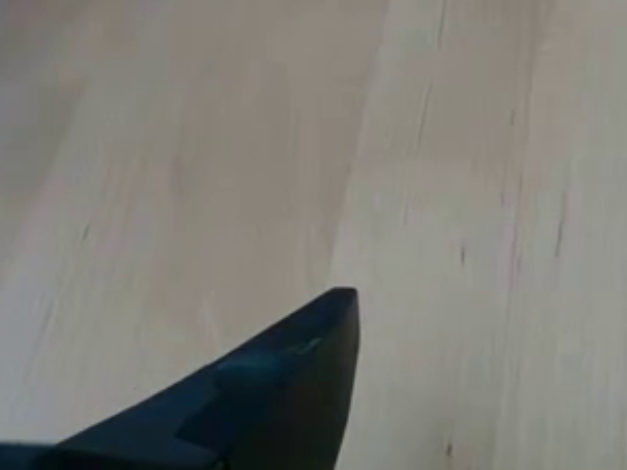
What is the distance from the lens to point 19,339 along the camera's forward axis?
18.7 centimetres

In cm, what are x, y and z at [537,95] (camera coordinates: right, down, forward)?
(6.0, -3.8, 17.2)

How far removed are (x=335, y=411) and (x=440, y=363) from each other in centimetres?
7.1

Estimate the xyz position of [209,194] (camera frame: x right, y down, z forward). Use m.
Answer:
(-0.027, -0.011, 0.190)

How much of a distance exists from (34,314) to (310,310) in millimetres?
118

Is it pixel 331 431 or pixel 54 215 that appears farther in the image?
pixel 54 215

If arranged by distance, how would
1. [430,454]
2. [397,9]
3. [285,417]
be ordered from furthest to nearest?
[397,9]
[430,454]
[285,417]

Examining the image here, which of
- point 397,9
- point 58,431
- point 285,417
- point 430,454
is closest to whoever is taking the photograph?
point 285,417

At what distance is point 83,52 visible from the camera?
0.228 meters

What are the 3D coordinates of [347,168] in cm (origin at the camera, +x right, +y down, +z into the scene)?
(1.0, -1.8, 18.0)

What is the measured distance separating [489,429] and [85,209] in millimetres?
126

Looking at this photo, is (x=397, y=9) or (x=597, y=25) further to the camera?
(x=397, y=9)

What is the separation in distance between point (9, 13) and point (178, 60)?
0.072m

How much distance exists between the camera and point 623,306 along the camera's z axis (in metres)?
0.143

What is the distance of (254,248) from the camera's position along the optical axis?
17.8cm

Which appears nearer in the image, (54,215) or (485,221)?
(485,221)

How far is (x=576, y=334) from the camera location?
0.143 metres

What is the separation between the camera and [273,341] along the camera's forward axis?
0.088 metres

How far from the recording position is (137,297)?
7.17 inches

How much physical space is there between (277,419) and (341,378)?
2.1cm

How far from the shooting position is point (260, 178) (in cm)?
18.7

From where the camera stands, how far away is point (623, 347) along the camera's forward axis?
0.139 m

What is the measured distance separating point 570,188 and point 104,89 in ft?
0.472
